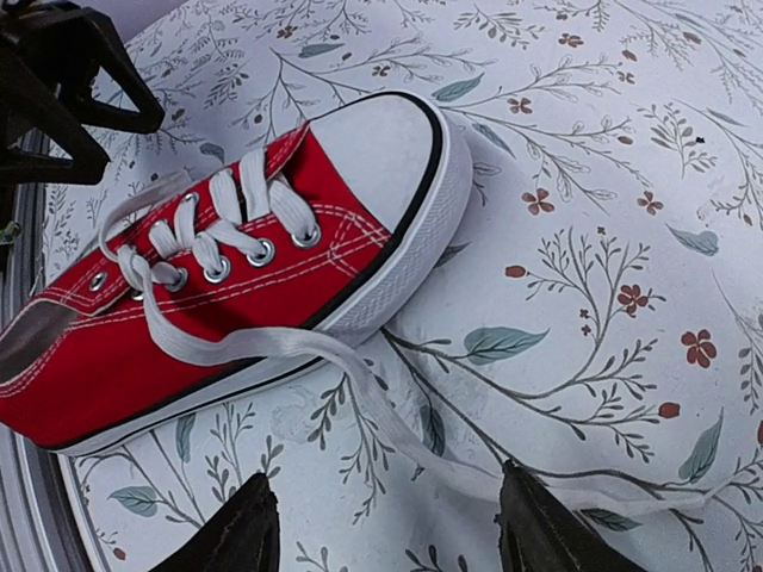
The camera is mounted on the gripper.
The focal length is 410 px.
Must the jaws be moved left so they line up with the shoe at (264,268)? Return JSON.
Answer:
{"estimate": true}
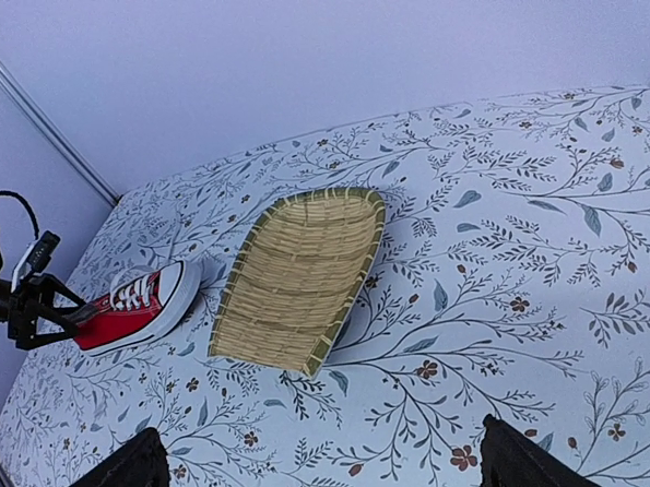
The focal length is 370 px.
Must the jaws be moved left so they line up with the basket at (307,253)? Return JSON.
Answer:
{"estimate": true}
